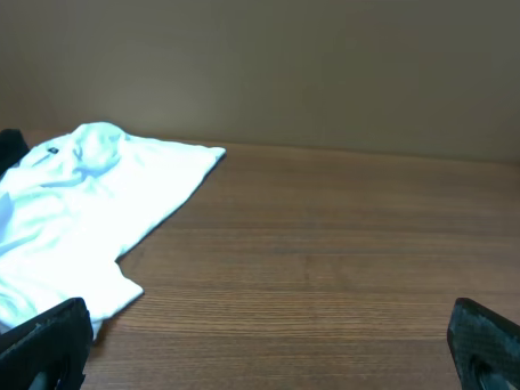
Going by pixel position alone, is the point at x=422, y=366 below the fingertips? Yes
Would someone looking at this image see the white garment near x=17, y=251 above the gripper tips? Yes
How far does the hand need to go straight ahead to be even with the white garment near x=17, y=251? 20.4 centimetres
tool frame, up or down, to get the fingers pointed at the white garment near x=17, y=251 Down
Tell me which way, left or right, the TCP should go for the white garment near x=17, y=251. Left
